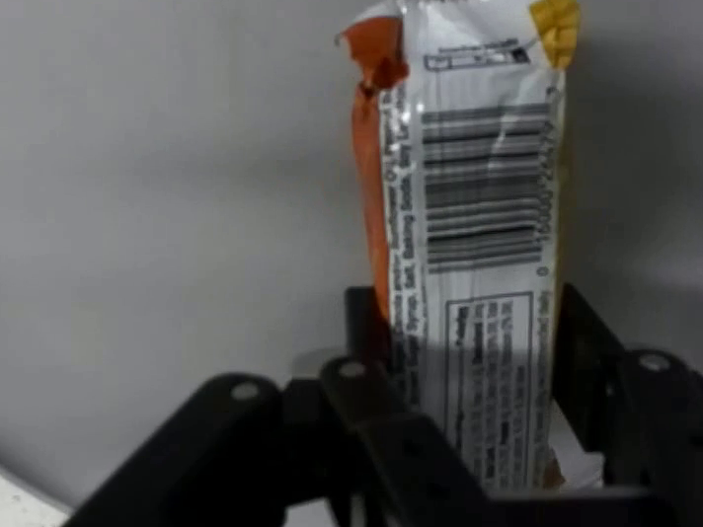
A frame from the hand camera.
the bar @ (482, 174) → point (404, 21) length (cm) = 3.3
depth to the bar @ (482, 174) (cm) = 14.4
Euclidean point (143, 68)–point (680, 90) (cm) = 14.4
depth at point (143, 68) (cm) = 19.1
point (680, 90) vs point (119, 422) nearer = point (680, 90)
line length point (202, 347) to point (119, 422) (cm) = 3.9
